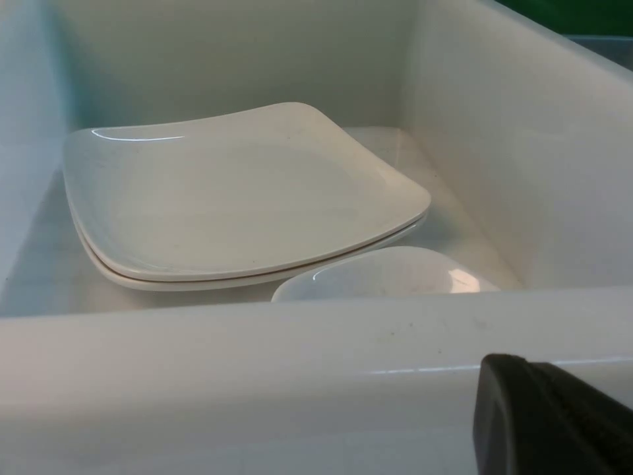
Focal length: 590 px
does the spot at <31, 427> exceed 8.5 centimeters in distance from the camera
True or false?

true

